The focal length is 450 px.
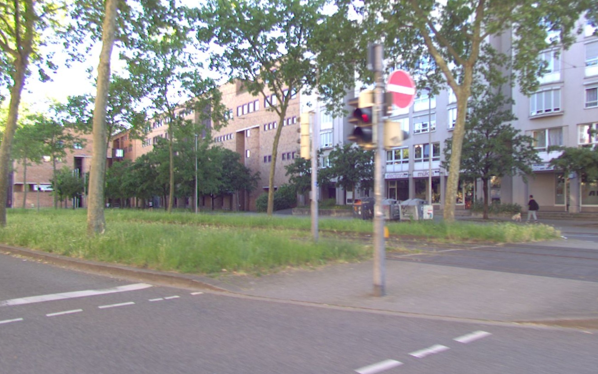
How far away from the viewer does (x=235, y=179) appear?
64661 millimetres

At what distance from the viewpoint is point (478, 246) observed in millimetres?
13751

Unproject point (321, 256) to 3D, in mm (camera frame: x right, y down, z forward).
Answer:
(481, 1470, 9750)

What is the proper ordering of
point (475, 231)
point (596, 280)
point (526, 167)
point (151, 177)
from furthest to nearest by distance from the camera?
point (151, 177)
point (526, 167)
point (475, 231)
point (596, 280)

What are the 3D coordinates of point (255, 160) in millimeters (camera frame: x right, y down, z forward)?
(-6378, -3872, 67610)

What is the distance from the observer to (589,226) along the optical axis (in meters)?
25.2

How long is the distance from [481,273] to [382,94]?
12.6ft

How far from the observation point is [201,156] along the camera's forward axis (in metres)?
52.7

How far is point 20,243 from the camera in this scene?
1443cm

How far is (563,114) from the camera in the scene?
30.9m

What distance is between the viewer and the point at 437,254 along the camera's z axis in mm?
11402

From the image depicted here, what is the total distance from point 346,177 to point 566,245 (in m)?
27.4

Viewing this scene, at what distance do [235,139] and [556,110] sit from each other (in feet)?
162

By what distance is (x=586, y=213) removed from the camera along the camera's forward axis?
3077cm

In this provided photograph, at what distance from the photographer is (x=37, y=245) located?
13.6 m

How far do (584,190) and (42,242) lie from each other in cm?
3362

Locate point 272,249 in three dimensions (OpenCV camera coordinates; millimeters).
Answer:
(-543, 1264, 9452)

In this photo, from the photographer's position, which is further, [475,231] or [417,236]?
[417,236]

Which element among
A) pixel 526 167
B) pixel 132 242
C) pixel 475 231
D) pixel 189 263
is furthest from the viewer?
pixel 526 167

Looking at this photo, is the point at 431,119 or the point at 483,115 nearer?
the point at 483,115

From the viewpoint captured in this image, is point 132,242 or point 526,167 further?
point 526,167

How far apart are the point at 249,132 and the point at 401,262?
198 feet

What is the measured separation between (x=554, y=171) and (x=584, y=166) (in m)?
7.56
